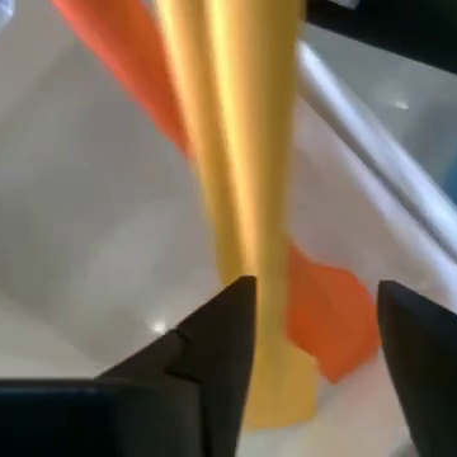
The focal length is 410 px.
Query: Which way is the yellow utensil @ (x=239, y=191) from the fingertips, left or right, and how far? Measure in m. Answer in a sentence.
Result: Laterally, the yellow utensil @ (x=239, y=191) lies away from the gripper tips by 0.02 m to the left.
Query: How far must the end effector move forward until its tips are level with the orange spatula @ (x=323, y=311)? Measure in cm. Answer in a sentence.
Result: Depth-wise, along the approach, the orange spatula @ (x=323, y=311) lies in front of the fingers by 6 cm.
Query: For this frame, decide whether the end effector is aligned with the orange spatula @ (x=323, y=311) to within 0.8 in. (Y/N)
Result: N
